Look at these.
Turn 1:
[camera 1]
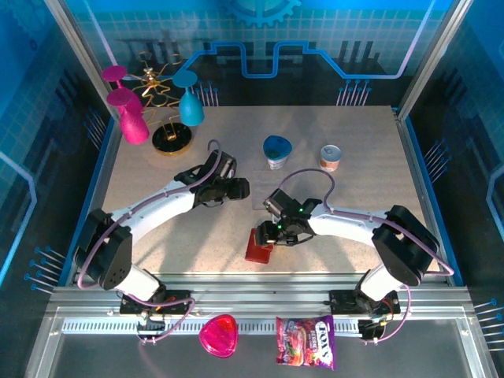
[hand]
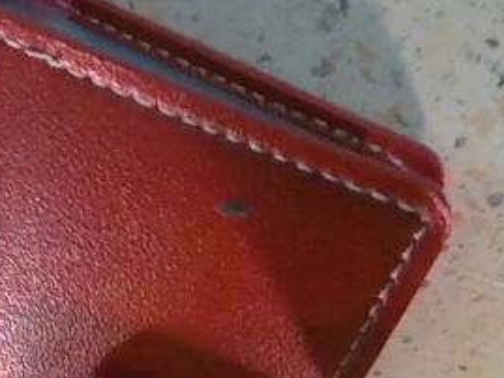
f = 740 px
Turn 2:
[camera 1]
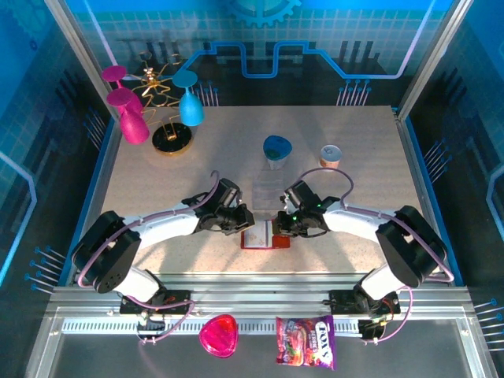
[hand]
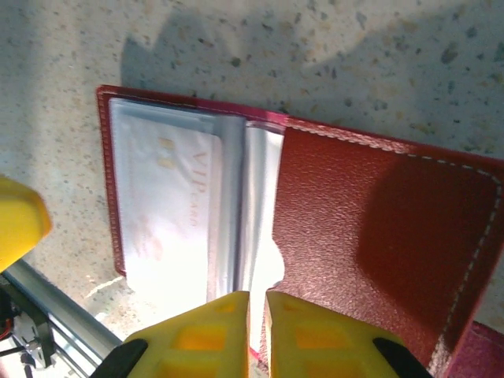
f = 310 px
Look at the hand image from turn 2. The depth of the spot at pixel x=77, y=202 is 7.8 in.
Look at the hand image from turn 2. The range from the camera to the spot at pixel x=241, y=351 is 2.4 in.
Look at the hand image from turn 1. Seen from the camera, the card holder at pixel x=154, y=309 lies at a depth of 3.7 in.
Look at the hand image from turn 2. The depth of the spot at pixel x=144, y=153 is 4.9 in.
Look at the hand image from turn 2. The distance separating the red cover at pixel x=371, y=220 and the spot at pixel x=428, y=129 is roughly 1.1 in.
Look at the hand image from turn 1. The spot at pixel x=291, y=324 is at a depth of 3.7 in.
